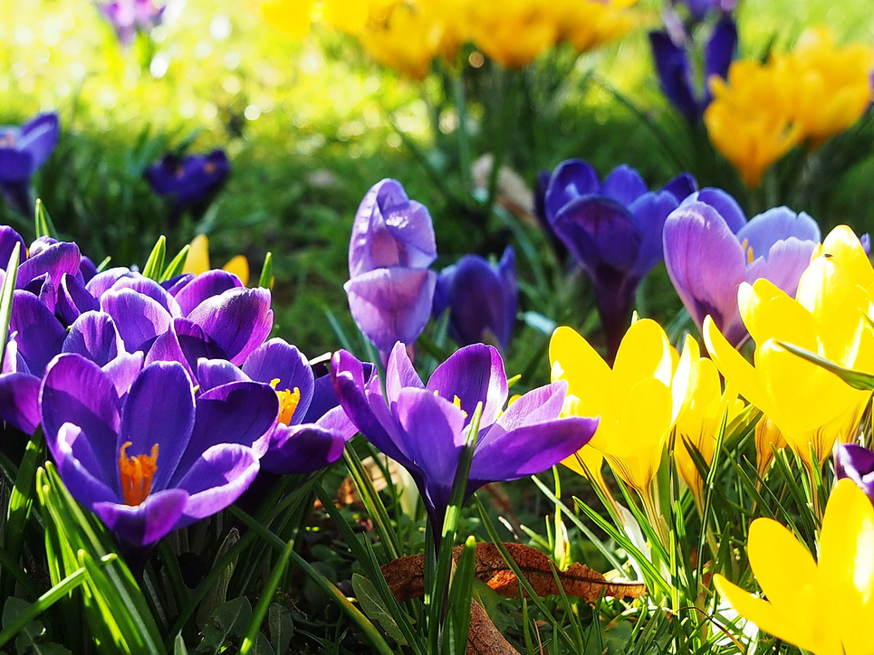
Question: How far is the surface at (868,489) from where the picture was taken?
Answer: 36.8 cm

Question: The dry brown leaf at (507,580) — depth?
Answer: 46.8 cm

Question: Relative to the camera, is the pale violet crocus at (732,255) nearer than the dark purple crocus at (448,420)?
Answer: no

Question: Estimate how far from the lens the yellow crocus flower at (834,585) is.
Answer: 35.9 cm

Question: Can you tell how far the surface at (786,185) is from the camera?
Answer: 80.7 cm

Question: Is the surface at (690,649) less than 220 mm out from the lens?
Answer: no

